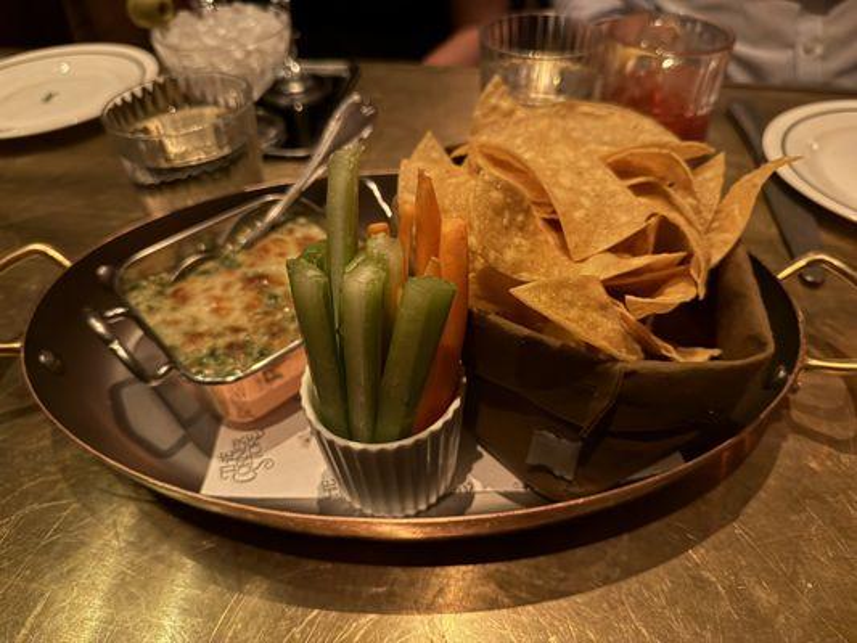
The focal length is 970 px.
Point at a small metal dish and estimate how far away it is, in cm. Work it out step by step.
Pixel: (224, 388)
Edges: (156, 243), (262, 417)
Size in pixels = √((262 - 156)² + (417 - 243)²) = 204 px
True size ≈ 9.8 cm
Distance from the camera = focal length × true size / size in pixels = 970 × 9.8 / 204 = 46.6 cm
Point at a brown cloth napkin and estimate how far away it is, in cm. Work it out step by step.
Pixel: (616, 389)
Edges: (475, 428), (770, 341)
Size in pixels = √((770 - 475)² + (428 - 341)²) = 308 px
True size ≈ 12.5 cm
Distance from the camera = focal length × true size / size in pixels = 970 × 12.5 / 308 = 39.4 cm
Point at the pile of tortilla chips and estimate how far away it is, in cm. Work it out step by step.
Pixel: (586, 217)
Edges: (405, 159), (717, 262)
Size in pixels = √((717 - 405)² + (262 - 159)²) = 329 px
True size ≈ 14.9 cm
Distance from the camera = focal length × true size / size in pixels = 970 × 14.9 / 329 = 43.9 cm
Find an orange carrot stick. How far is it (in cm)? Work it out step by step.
Pixel: (452, 328)
Edges: (428, 426), (462, 219)
Size in pixels = √((462 - 428)² + (426 - 219)²) = 210 px
True size ≈ 8.4 cm
Distance from the camera = focal length × true size / size in pixels = 970 × 8.4 / 210 = 38.8 cm
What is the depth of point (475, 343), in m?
0.40
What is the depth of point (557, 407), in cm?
38.9
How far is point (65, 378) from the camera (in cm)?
47.9
